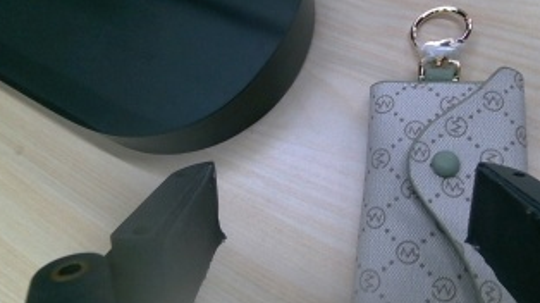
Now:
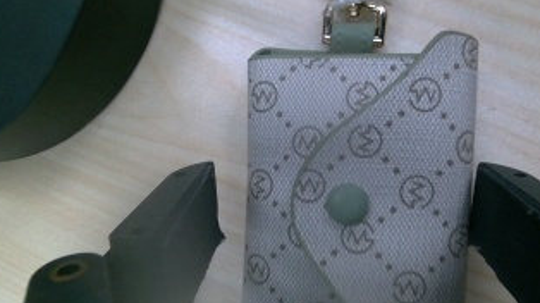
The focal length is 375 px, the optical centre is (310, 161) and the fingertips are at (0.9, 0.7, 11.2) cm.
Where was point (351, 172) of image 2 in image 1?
[447, 145]
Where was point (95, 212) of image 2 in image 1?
[240, 192]
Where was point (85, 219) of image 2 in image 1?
[232, 197]
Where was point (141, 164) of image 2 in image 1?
[279, 158]
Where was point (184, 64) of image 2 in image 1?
[319, 95]
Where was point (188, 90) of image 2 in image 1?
[319, 111]
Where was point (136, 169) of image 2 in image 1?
[275, 162]
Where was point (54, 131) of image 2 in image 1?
[218, 134]
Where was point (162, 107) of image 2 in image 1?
[300, 121]
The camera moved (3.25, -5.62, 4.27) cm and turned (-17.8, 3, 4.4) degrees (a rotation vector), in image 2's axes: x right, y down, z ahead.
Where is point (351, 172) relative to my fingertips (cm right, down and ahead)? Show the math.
Same point in image 1: (447, 145)
Lens distortion: small
Without the rotation = (447, 145) rotated by (17.8, -3, -4.4) degrees = (427, 14)
Parallax in y = 14 - 172 = -158 px
Pixels from centre = 14 - 161 = -147 px
Depth = (focal length * move down - pixels from centre * move ahead) / parallax = (375 * (-5.62) - (-147) * 4.27) / (-158) = (-2107.5 - (-627.69)) / (-158) = -1479.81 / (-158) = 9.4 cm
Right of the camera = (x - centre x) * depth / focal length = (351 - 310) * 9.4 / 375 = 1.0 cm
Down from the camera = (y - centre y) * depth / focal length = (172 - 161) * 9.4 / 375 = 0.3 cm
Offset = (right, down, depth) - fingertips = (1.0, 0.3, 9.4) - (0.9, 0.7, 11.2) = (0.1, -0.4, -1.8) cm
Is that point where the fingertips would close? yes
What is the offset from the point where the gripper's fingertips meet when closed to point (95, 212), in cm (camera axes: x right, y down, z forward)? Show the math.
Same point in image 1: (240, 192)
Lens distortion: small
Without the rotation = (240, 192) rotated by (17.8, -3, -4.4) degrees = (216, 80)
Parallax in y = 80 - 212 = -132 px
Pixels from centre = 80 - 161 = -81 px
Depth = (focal length * move down - pixels from centre * move ahead) / parallax = (375 * (-5.62) - (-81) * 4.27) / (-132) = (-2107.5 - (-345.87)) / (-132) = -1761.63 / (-132) = 13.3 cm
Right of the camera = (x - centre x) * depth / focal length = (95 - 310) * 13.3 / 375 = -7.6 cm
Down from the camera = (y - centre y) * depth / focal length = (212 - 161) * 13.3 / 375 = 1.8 cm
Offset = (right, down, depth) - fingertips = (-7.6, 1.8, 13.3) - (0.9, 0.7, 11.2) = (-8.5, 1.1, 2.1) cm
Is that point where the fingertips would close? no
